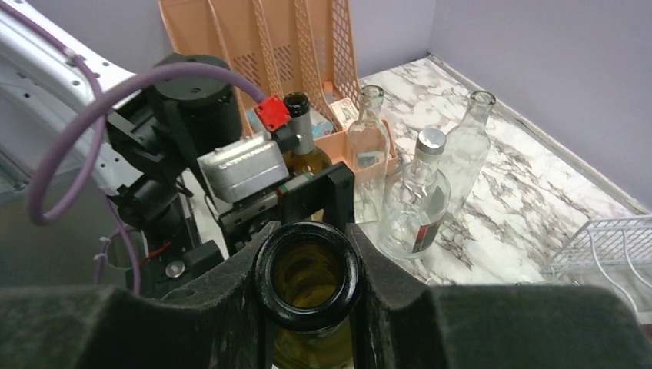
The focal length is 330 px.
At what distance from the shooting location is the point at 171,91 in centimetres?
23.5

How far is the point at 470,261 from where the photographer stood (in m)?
0.54

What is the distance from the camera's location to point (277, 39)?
701 mm

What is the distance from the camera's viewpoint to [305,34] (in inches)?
26.90

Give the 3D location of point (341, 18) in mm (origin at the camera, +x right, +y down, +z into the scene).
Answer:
(28, -336, 665)

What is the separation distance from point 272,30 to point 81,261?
55.6 cm

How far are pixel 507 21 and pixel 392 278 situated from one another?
2.689 feet

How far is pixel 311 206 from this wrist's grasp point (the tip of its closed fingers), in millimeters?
129

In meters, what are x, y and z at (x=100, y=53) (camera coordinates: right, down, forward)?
(-0.422, -0.247, 0.612)

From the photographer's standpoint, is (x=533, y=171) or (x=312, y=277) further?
(x=533, y=171)

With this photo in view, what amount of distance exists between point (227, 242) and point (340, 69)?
1.924ft

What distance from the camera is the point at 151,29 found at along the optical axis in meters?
0.62

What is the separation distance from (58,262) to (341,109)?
0.58m

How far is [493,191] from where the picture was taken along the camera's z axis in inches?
24.69

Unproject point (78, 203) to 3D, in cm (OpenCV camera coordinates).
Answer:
(-48.2, 3.2, 63.9)

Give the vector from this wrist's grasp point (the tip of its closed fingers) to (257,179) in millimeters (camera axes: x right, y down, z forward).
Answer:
(-37, -23, 51)

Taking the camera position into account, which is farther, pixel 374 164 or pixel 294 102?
pixel 374 164

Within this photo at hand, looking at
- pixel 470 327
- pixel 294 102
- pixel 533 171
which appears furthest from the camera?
pixel 533 171

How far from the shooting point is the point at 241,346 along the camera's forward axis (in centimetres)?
7.2

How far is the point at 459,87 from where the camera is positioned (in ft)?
2.75

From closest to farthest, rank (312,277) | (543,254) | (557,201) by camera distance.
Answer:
(312,277)
(543,254)
(557,201)

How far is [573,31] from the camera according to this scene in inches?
23.55

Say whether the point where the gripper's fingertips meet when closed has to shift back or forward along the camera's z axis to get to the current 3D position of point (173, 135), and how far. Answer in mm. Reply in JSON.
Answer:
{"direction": "forward", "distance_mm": 115}

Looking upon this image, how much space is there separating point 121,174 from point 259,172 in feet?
1.17

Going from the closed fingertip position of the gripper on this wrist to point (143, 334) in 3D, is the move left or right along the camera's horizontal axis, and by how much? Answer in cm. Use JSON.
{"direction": "left", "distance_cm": 1.7}

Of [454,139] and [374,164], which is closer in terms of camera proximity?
[454,139]

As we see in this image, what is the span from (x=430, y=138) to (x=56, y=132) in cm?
45.5
